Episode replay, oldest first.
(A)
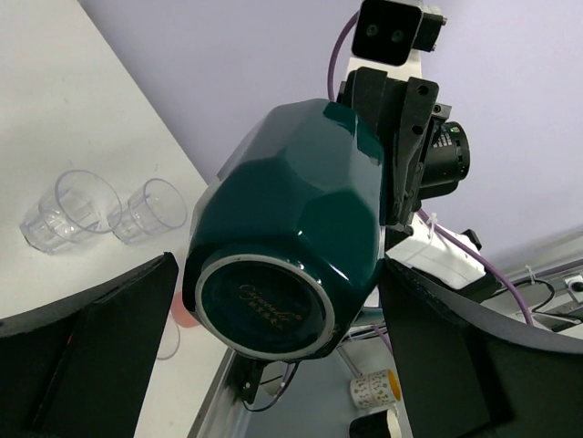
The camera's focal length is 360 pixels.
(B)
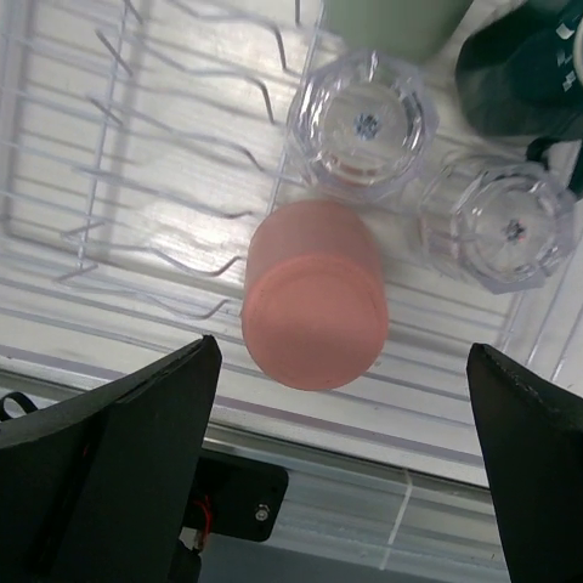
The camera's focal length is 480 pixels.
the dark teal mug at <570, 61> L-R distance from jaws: 9.1 cm right
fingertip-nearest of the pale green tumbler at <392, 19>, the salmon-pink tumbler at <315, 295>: the salmon-pink tumbler
